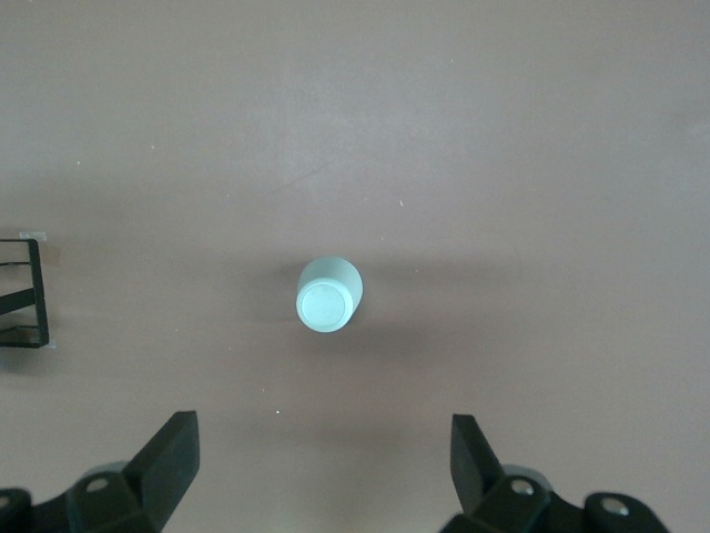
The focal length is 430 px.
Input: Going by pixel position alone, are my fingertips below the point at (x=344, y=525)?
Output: no
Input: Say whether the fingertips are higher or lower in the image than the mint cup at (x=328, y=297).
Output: lower
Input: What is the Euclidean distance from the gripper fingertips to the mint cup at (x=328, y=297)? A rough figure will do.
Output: around 0.26 metres
